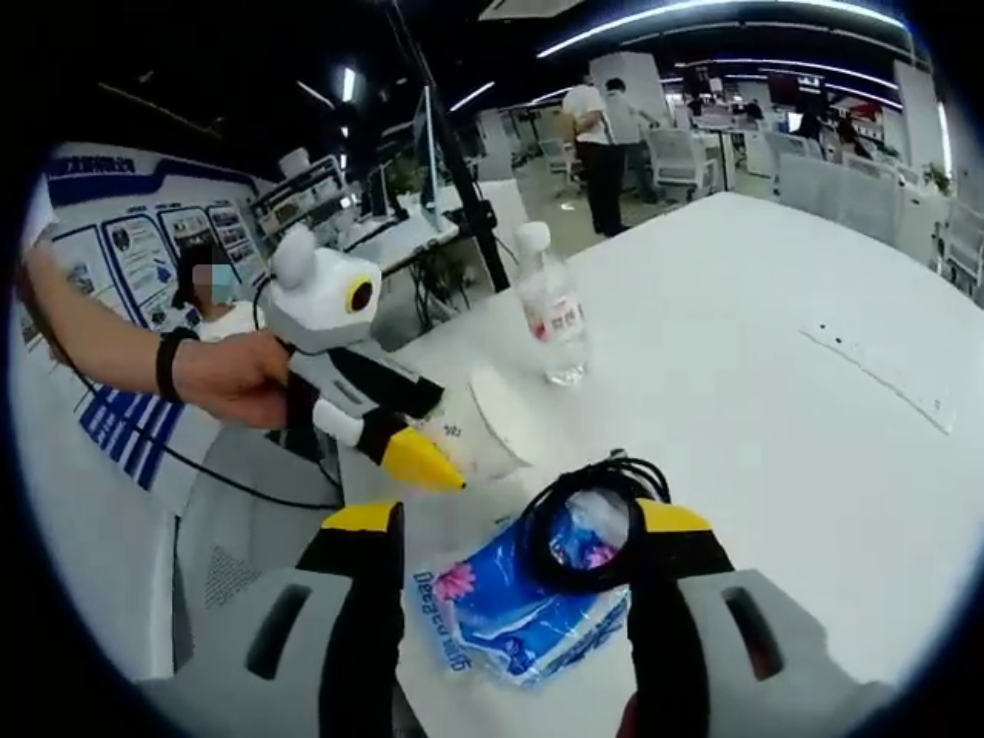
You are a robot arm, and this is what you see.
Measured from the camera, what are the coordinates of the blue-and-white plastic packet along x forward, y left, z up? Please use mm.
(167, 13, -169)
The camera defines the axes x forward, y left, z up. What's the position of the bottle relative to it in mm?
(289, -38, 58)
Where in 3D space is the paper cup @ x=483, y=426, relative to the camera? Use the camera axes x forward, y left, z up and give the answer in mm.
(176, 13, -37)
